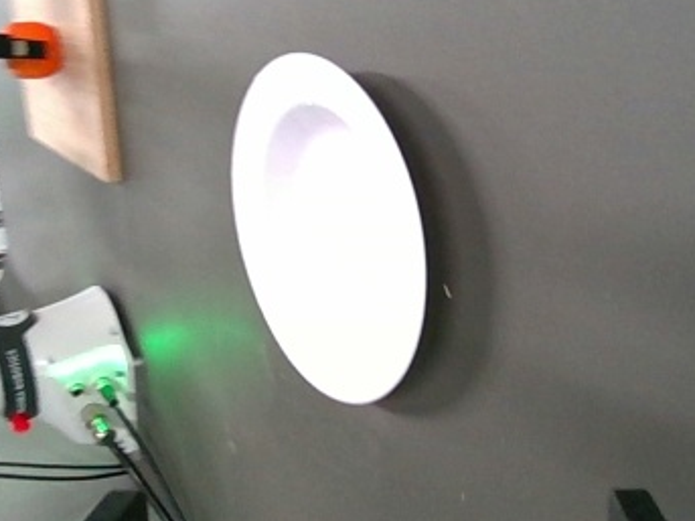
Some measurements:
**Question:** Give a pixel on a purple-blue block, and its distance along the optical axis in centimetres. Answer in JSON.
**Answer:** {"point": null, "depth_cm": null}

